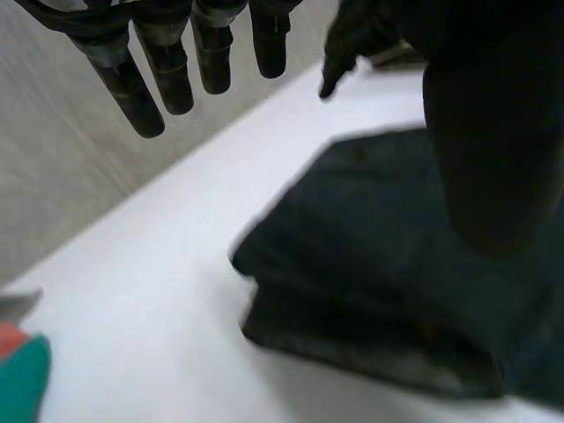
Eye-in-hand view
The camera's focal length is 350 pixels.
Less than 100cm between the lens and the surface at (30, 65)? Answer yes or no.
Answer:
yes
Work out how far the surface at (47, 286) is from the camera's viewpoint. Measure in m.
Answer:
0.519
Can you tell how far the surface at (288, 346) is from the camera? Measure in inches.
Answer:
9.8
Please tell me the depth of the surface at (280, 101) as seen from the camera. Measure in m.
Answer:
0.709
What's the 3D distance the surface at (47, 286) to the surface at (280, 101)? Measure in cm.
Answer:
52.6
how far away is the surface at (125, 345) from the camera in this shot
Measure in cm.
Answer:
33.4
